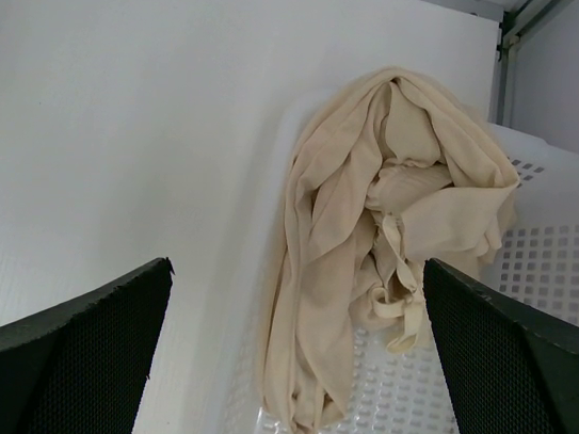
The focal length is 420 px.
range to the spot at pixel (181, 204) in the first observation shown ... 39 cm.
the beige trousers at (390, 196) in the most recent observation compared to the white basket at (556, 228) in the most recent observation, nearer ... The beige trousers.
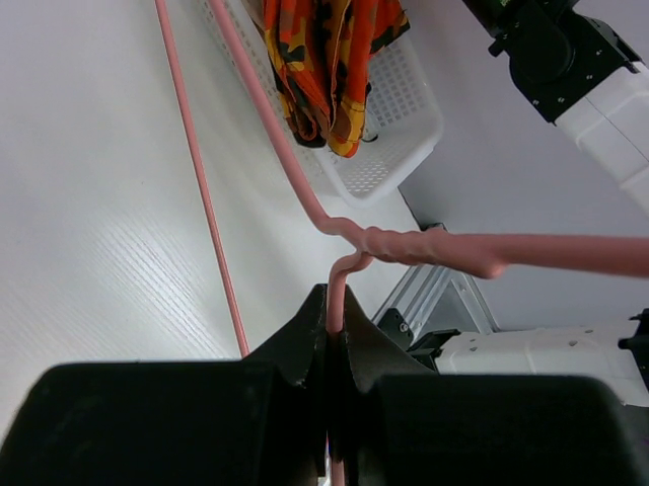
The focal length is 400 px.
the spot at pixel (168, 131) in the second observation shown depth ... 42 cm.
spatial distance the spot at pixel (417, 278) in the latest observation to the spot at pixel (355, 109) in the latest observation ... 34 cm.
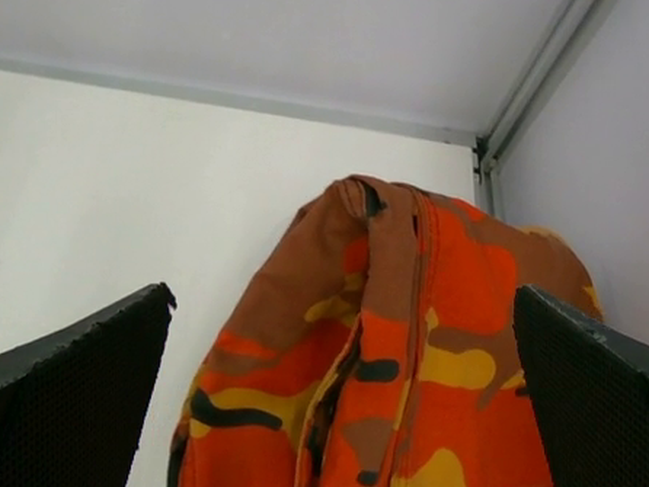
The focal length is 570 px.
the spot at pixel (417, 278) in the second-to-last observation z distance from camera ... 68 cm.
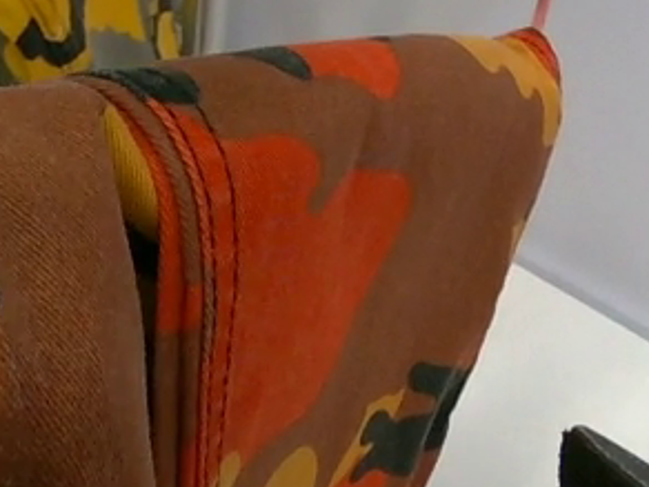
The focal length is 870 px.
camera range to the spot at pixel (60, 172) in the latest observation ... 9 cm.
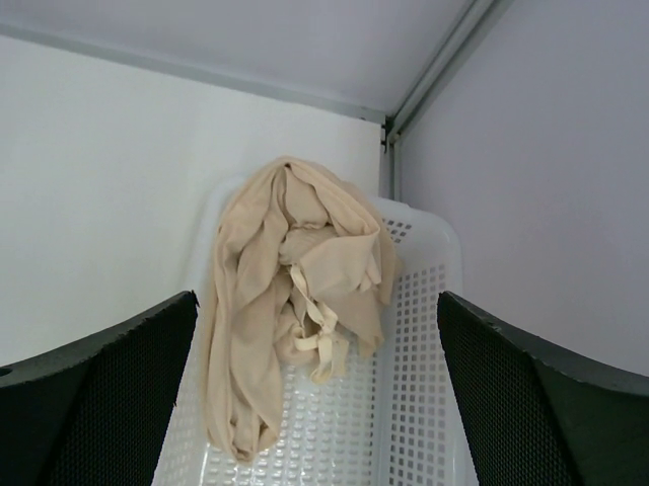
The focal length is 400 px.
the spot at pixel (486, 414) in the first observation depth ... 10 cm.
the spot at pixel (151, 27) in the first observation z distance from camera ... 41 cm.
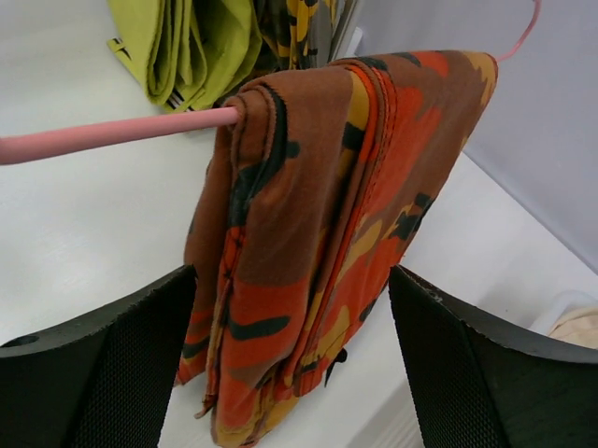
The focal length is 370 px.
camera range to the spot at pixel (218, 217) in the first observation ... 39 cm.
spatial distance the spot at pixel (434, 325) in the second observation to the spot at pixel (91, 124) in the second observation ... 58 cm.
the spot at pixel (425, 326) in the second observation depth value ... 68 cm.
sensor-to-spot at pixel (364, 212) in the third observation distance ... 29 cm.
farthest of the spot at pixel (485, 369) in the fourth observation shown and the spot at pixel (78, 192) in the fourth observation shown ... The spot at pixel (485, 369) in the fourth observation shown.
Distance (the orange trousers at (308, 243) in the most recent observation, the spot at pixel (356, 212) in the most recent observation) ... 3 cm.
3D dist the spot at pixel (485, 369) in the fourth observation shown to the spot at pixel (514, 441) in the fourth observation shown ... 5 cm.
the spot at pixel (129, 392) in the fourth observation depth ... 10 cm.
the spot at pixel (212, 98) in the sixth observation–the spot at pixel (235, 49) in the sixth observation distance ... 6 cm.
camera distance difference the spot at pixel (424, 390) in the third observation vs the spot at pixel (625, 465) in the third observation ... 25 cm.
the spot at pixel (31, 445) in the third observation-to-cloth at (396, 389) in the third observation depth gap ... 22 cm.
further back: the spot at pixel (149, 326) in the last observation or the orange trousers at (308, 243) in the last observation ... The orange trousers at (308, 243) in the last observation.
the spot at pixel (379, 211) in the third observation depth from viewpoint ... 29 cm.
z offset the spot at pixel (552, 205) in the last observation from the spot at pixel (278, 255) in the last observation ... 41 cm.
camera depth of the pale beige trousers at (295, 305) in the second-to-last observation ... 40 cm.
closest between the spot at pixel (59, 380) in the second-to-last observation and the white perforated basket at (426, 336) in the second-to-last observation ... The spot at pixel (59, 380) in the second-to-last observation.
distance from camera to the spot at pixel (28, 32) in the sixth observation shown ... 49 cm.
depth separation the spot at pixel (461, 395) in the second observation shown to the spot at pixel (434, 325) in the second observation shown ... 66 cm.
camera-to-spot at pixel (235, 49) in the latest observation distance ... 42 cm.
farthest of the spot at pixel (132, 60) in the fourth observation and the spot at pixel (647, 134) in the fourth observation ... The spot at pixel (647, 134) in the fourth observation.
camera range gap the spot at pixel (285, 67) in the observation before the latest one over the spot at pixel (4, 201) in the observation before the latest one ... 12 cm.
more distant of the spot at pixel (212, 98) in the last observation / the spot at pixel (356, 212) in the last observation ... The spot at pixel (212, 98) in the last observation.
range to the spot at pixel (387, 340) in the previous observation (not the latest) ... 47 cm.
